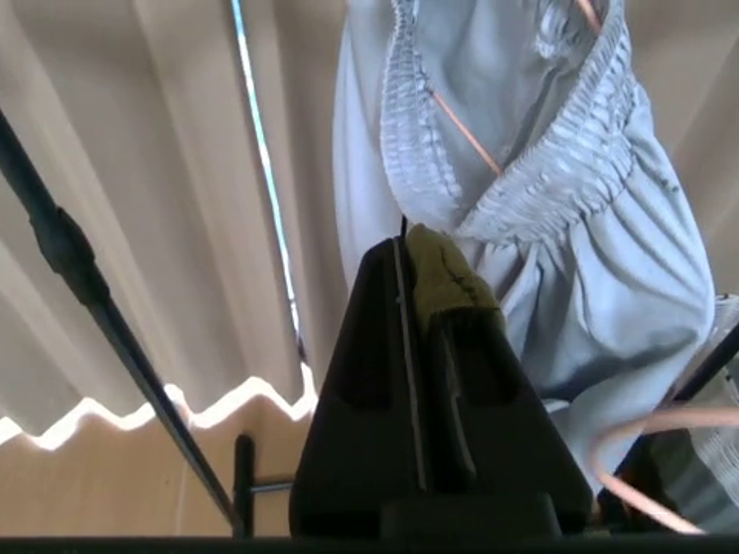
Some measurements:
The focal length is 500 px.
How far is it from the surface at (672, 483) over to the surface at (214, 451)? I need it in inches.
About 38.2 inches
Out of the surface at (214, 451) and the surface at (327, 300), which one is the farther away?
The surface at (214, 451)
Please tell me the depth of the surface at (672, 483) as seen from the camera. I need it in inches.
About 35.2 inches
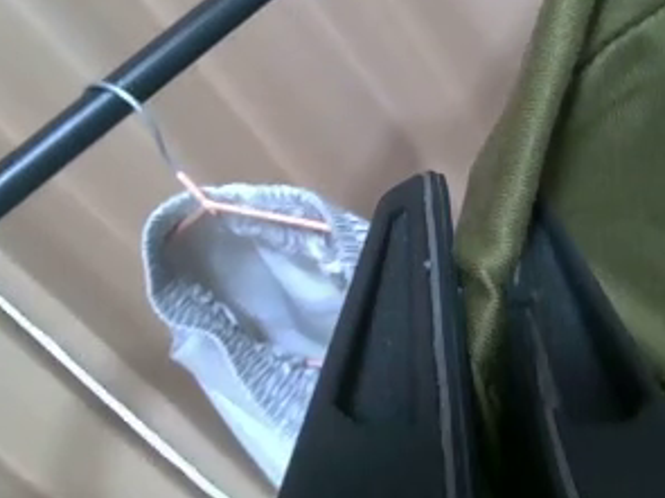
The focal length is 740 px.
How far is it from the surface at (134, 192) over to the surface at (388, 143)? I need it in inches.
About 8.0 inches
Out of the surface at (343, 188) and the surface at (12, 127), which one is the farther away?
The surface at (343, 188)
Please tell me the depth of the surface at (508, 52) as seen from the camera. I need it in inches.
About 24.3 inches
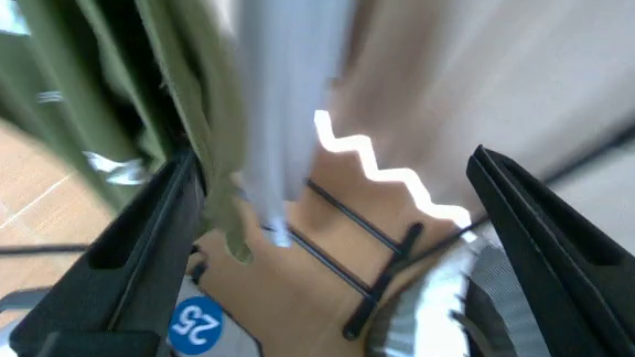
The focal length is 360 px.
How far is it from the surface at (300, 244) over to the surface at (316, 349)? I need it in inches.
About 11.1 inches
Please tell me the depth of the surface at (369, 231) as seen from the camera. I need it in inches.
About 42.8 inches
